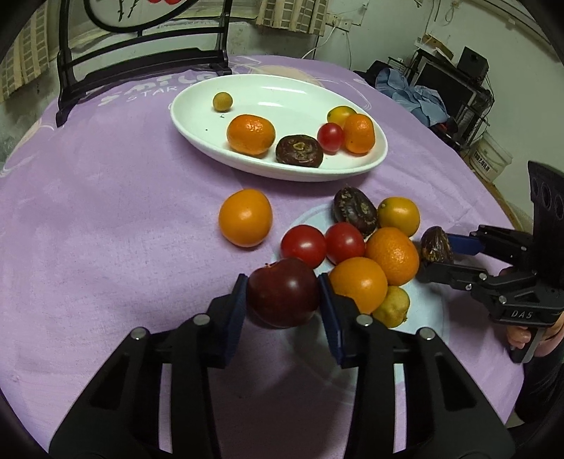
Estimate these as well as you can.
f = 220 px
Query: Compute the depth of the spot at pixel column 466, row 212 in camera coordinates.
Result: Around 23.7 centimetres.
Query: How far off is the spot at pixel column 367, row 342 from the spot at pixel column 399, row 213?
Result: Best guess: 12.6 centimetres.
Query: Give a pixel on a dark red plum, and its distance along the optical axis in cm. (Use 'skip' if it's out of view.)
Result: column 283, row 292, 9.9 centimetres
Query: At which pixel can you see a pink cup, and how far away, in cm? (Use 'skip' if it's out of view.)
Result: skip
